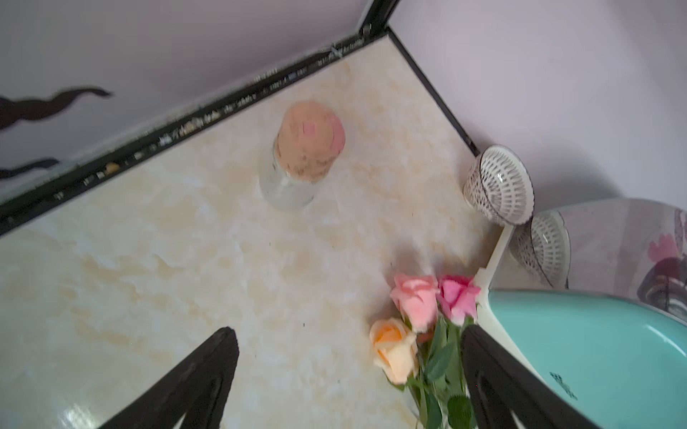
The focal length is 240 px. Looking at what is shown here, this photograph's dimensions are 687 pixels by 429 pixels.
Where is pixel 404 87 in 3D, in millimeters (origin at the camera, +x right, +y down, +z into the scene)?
(95, -184, 391)

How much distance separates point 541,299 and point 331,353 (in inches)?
8.97

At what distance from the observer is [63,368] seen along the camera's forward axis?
0.176 meters

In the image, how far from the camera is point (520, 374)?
6.5cm

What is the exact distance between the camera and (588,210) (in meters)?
0.291

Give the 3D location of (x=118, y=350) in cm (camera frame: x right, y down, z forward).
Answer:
(-18.0, 10.7, 18.9)

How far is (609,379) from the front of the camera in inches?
9.19

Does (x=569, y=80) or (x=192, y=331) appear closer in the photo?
(x=192, y=331)

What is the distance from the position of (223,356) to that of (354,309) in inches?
8.01

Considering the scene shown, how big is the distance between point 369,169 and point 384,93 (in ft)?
0.418

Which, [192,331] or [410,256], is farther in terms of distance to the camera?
[410,256]

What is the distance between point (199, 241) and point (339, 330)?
166 millimetres

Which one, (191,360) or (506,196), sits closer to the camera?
(191,360)

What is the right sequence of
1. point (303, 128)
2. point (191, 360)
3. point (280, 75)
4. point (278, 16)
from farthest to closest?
1. point (280, 75)
2. point (278, 16)
3. point (303, 128)
4. point (191, 360)

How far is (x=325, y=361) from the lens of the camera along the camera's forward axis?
24.5 centimetres

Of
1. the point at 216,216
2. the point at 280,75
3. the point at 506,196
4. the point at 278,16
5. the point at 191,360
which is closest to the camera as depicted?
the point at 191,360

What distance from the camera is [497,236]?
38.9cm

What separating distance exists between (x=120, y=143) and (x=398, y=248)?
0.315 metres

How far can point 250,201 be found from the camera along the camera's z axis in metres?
0.255

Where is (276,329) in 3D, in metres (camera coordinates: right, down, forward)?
(-0.068, 0.112, 0.235)

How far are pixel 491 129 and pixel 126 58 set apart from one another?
48.6 centimetres

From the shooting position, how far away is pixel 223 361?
82 millimetres

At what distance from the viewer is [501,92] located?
0.377m
